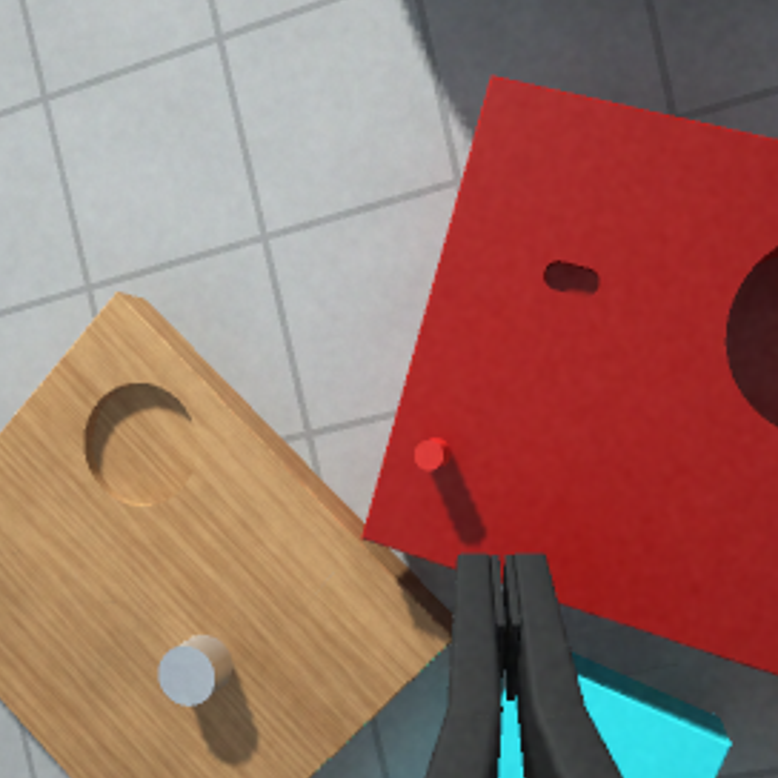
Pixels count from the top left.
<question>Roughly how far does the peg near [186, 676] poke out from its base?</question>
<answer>About 1 cm</answer>
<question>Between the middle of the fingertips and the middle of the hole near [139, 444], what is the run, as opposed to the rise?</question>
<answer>About 9 cm</answer>
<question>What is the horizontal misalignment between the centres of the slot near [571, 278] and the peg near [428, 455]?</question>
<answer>About 4 cm</answer>
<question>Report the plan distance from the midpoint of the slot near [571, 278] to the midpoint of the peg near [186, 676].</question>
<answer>About 12 cm</answer>
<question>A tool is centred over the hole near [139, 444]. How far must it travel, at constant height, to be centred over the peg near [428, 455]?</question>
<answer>About 7 cm</answer>
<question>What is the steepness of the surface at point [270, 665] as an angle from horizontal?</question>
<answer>About 0°</answer>
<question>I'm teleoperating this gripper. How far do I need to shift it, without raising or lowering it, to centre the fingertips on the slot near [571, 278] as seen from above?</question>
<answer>About 6 cm</answer>
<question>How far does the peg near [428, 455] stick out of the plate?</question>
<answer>About 1 cm</answer>
